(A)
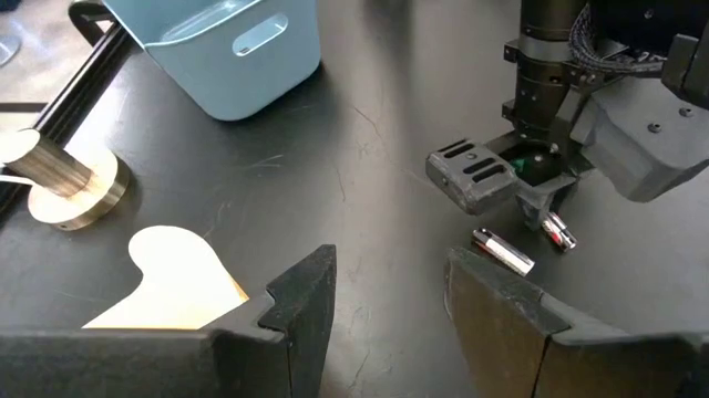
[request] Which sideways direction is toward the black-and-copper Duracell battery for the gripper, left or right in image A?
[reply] Right
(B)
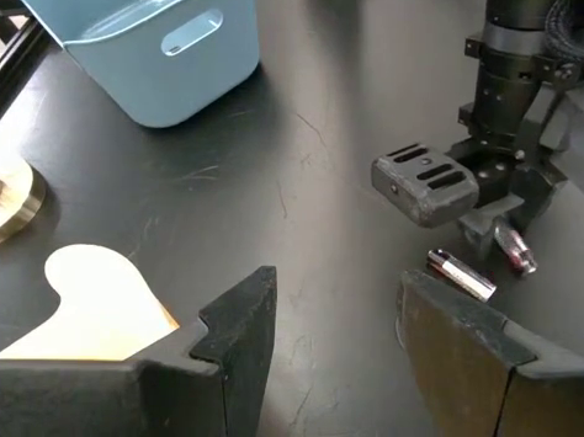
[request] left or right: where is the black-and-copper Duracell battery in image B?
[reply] Right
